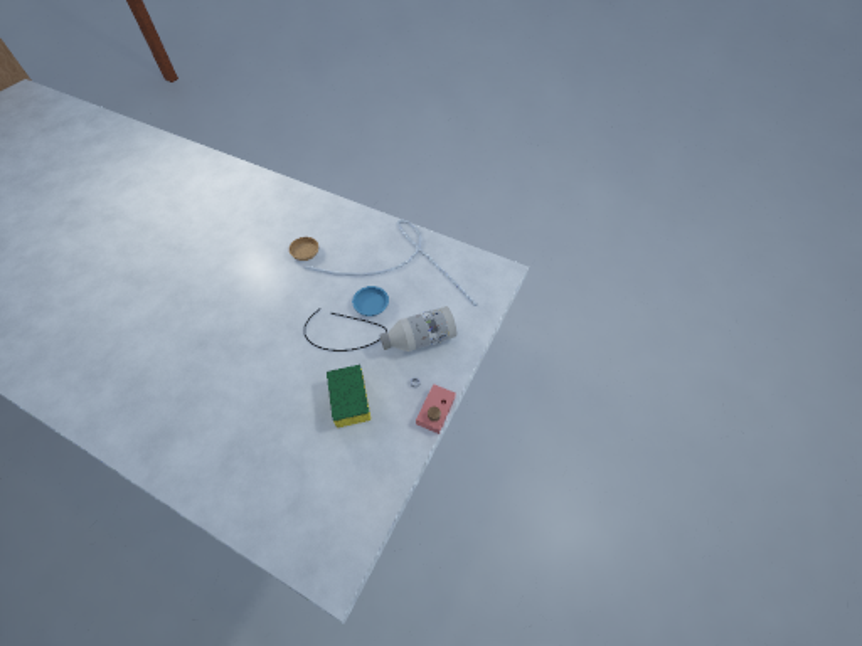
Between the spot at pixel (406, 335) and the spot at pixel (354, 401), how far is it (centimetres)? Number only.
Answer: 14.2
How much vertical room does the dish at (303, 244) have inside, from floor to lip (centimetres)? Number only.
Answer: 1.2
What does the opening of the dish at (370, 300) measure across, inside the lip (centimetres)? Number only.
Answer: 6.2
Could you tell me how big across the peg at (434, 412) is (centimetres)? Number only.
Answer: 2.1
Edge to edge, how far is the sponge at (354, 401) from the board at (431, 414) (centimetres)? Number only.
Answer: 7.5
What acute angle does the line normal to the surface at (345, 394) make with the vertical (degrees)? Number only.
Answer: 0
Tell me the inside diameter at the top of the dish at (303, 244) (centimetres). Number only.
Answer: 5.8
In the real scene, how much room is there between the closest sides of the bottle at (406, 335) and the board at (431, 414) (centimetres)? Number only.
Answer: 7.3
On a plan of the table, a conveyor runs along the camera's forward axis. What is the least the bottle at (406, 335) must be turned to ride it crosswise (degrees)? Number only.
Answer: 20
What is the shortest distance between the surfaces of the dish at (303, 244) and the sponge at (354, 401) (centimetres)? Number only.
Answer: 28.8
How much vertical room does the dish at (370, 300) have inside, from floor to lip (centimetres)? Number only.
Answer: 1.0
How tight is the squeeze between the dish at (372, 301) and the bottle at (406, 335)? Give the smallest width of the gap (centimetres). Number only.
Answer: 5.2
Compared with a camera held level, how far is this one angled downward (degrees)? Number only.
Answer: 56
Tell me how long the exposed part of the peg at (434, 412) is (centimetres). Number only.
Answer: 1.4
